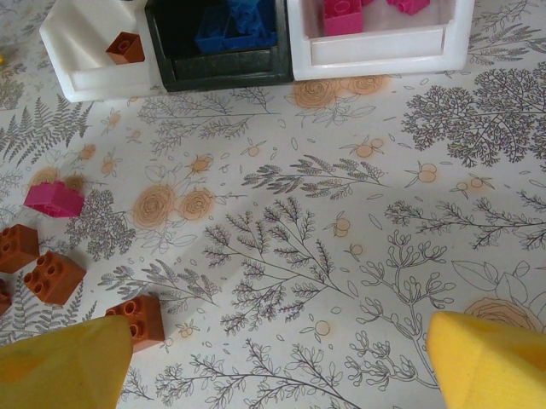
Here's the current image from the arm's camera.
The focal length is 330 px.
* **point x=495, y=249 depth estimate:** 197 millimetres.
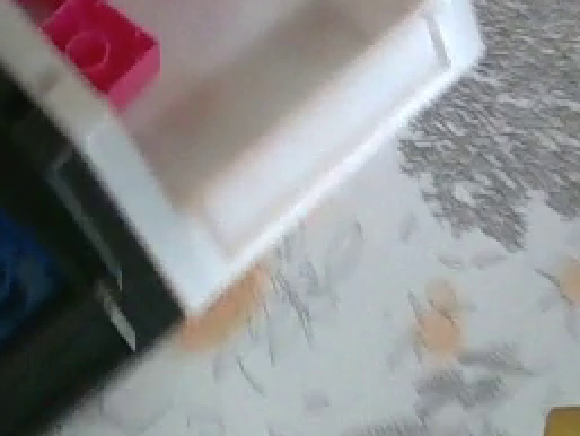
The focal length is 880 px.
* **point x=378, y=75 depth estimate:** 249 millimetres.
